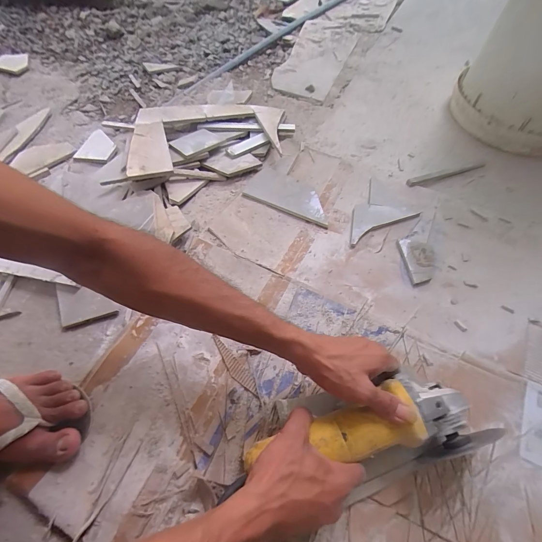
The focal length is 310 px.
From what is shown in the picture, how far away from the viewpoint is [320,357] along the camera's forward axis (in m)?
0.323

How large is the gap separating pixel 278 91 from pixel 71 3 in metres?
0.933

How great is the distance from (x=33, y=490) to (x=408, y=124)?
964mm

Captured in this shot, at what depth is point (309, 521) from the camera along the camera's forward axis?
281mm

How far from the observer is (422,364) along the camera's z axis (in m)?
0.445

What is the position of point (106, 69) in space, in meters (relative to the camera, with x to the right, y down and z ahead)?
(-0.506, -0.619, 0.952)

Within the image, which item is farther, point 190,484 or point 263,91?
point 263,91

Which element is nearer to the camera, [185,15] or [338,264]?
[338,264]

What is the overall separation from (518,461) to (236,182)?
64.5cm

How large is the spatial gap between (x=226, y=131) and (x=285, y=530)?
74.2 cm

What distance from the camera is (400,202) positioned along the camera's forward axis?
61.1 cm

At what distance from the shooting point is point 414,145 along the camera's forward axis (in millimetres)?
713

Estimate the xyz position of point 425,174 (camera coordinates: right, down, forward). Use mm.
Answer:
(333, -208, 665)

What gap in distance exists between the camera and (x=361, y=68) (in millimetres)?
909

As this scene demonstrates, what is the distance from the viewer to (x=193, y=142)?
2.225 feet

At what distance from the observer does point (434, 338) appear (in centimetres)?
46.4

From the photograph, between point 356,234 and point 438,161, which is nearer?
point 356,234

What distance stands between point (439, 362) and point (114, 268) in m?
0.443

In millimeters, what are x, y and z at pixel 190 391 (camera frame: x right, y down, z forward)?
(-112, 168, 432)

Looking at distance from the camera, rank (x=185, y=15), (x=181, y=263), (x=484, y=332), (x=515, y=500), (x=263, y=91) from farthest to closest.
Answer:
(x=185, y=15) → (x=263, y=91) → (x=484, y=332) → (x=515, y=500) → (x=181, y=263)

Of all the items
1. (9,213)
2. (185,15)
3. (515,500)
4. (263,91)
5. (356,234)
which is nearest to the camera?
(9,213)

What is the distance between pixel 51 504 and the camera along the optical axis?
0.361 m

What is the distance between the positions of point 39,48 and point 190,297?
1230 mm
